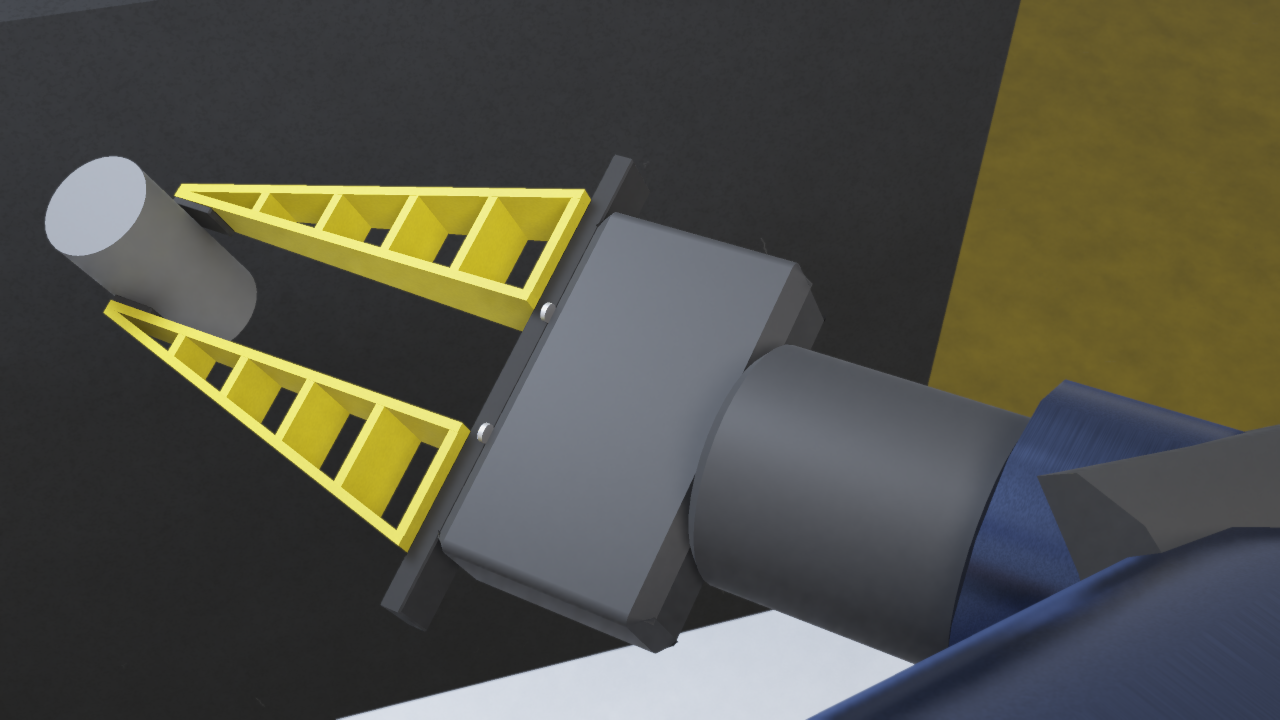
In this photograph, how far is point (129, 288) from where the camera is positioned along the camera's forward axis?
1.450ft

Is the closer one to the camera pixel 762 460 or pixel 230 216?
pixel 762 460

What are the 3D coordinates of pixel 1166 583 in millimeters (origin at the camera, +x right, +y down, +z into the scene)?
(79, 34, 244)

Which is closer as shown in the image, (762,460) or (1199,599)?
(1199,599)

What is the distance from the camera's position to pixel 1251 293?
84.74 inches

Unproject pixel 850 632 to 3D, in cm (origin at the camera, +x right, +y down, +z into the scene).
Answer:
(4.5, 5.8, 34.8)

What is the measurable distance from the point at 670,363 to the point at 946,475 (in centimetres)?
7.7

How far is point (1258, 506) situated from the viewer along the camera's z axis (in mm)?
280

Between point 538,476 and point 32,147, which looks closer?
point 538,476

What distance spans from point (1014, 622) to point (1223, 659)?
32 millimetres

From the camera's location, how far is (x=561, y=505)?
1.217 feet

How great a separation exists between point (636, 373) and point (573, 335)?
0.066 ft

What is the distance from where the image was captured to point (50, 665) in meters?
1.004

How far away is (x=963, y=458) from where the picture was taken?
1.084 feet

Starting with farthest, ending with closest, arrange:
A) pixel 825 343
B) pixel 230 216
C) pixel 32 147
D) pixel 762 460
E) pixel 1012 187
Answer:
pixel 1012 187, pixel 825 343, pixel 32 147, pixel 230 216, pixel 762 460

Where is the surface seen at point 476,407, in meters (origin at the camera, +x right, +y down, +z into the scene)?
(-0.097, 0.028, 0.962)

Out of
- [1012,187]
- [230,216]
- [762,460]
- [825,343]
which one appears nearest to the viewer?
[762,460]

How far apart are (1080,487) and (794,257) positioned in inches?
26.24

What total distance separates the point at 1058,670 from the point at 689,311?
0.188m

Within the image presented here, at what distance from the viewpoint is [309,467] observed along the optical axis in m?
0.398

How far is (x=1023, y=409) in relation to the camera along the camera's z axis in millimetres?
1989

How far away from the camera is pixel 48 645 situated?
39.00 inches

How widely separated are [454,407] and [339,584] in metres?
0.165
